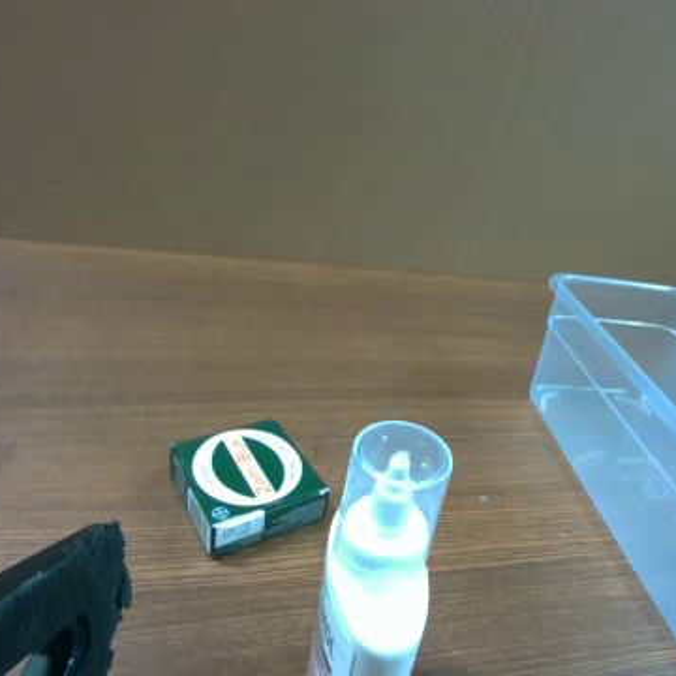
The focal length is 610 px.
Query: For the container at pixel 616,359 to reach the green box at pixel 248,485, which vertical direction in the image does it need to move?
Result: down
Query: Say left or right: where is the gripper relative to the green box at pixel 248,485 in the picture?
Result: right
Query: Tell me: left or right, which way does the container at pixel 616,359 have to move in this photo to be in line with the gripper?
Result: left
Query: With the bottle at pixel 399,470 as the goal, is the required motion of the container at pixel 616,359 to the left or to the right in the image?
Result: left
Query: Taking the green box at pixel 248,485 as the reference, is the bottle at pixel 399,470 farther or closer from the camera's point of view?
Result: closer
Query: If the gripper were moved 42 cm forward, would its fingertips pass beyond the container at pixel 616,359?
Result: yes
